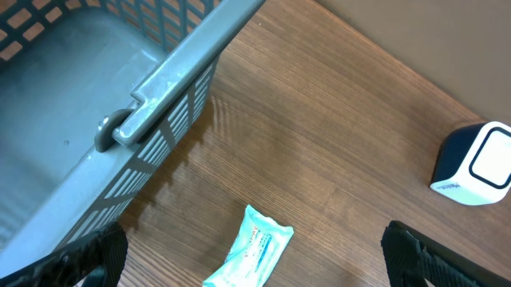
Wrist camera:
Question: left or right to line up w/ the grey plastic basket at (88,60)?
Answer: left

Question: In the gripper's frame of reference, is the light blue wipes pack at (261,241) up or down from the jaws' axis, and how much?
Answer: down 20.6 centimeters

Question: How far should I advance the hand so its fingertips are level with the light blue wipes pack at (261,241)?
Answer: around 19.0 centimeters

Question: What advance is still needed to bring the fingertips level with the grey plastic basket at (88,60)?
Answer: around 30.3 centimeters

